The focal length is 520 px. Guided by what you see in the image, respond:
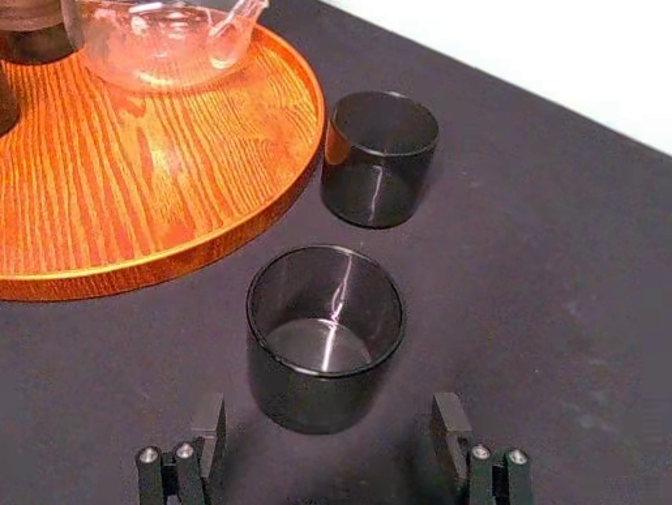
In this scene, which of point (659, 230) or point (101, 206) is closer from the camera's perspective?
point (101, 206)

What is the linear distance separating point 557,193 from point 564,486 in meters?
0.21

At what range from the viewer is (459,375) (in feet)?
0.85

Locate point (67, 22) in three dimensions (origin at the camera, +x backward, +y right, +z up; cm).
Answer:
(-36.6, -19.8, 16.9)

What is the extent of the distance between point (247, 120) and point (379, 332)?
0.691 ft

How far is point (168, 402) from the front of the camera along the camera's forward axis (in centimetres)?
23.2

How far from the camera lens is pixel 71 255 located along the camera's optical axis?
0.910 ft

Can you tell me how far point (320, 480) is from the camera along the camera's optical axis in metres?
0.22

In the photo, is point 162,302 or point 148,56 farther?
point 148,56

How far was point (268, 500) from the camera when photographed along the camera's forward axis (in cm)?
21.0

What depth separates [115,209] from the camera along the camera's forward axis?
30.5 centimetres

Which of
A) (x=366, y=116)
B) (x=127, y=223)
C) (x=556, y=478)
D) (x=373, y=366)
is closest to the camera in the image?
(x=373, y=366)

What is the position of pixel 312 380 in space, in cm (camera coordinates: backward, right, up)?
(-19.1, -0.9, -4.8)

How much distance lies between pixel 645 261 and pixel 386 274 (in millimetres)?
199

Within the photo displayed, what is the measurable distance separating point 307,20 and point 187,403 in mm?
409

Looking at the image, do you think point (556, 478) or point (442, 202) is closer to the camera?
point (556, 478)

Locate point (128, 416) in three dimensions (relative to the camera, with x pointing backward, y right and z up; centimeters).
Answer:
(-22.5, -9.3, -7.4)

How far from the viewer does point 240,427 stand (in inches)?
9.02

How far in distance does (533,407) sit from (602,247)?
0.443ft

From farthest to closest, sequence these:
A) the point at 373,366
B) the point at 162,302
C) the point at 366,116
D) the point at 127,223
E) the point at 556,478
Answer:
the point at 366,116
the point at 127,223
the point at 162,302
the point at 556,478
the point at 373,366

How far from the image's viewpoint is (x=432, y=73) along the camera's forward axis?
0.46 metres

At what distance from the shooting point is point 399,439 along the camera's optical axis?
0.768 ft

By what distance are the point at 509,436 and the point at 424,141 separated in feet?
0.58
